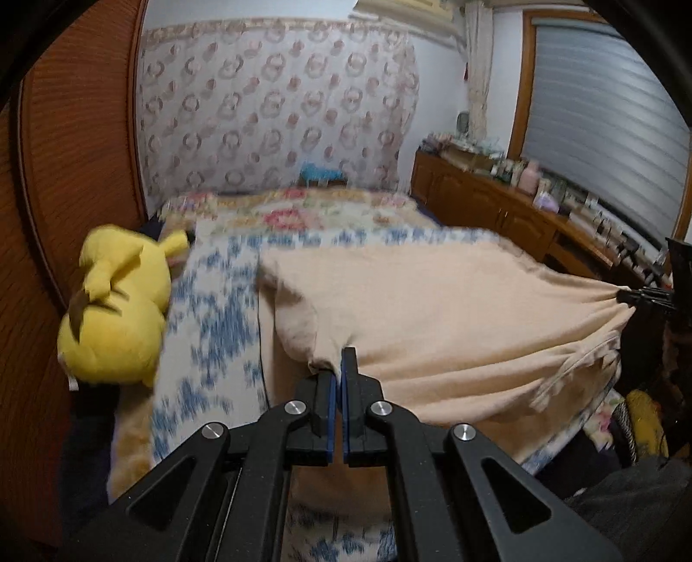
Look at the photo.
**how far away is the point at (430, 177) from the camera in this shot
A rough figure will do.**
2.0 metres

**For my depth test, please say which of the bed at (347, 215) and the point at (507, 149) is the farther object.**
the point at (507, 149)

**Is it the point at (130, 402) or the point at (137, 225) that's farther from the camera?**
the point at (137, 225)

